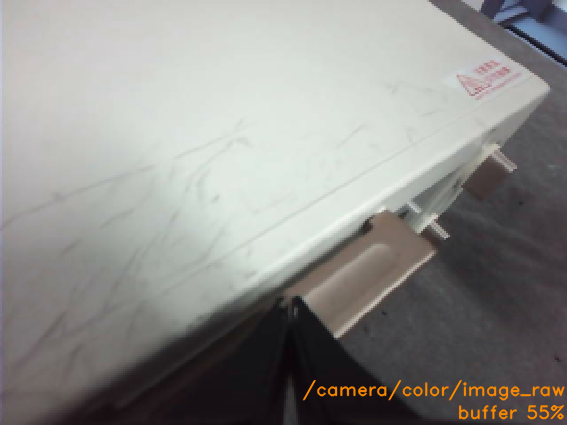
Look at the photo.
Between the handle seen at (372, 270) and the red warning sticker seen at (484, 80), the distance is 13.6cm.
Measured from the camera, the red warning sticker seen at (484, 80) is 21.5cm away.
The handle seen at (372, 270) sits 14.6cm from the camera.
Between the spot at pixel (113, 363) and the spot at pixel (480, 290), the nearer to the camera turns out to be the spot at pixel (113, 363).
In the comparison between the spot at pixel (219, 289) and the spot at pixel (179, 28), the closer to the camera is the spot at pixel (219, 289).
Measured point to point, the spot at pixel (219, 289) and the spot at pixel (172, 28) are 12.9cm apart.
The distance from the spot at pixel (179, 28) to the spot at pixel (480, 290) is 35.2cm.
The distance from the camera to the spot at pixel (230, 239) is 12.6cm.
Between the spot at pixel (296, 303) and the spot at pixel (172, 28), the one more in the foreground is the spot at pixel (296, 303).
